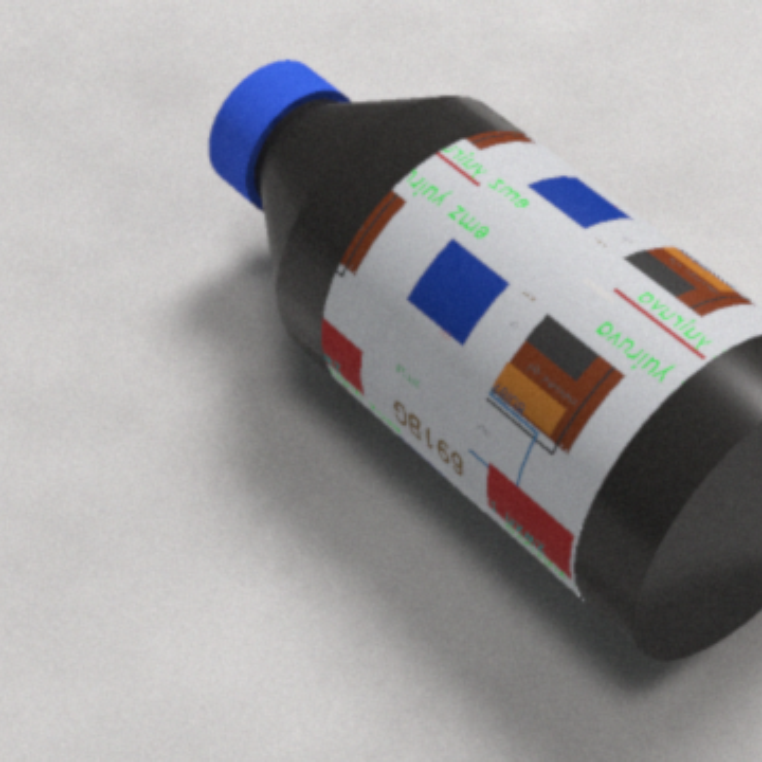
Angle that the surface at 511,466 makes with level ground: 75 degrees
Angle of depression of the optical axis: 47 degrees
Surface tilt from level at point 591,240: 7 degrees
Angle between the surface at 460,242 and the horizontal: 25 degrees
